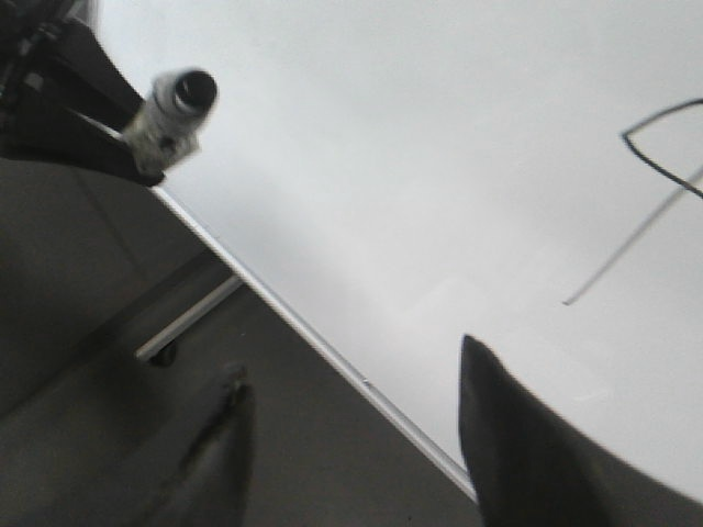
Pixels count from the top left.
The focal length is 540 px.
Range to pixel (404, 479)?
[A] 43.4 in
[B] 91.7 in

A

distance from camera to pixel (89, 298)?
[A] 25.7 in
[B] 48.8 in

B

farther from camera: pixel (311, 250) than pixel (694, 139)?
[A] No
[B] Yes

B

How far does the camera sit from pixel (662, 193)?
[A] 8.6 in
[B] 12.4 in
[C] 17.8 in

B

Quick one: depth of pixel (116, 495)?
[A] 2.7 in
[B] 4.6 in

A

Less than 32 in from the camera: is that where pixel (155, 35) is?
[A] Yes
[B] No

A

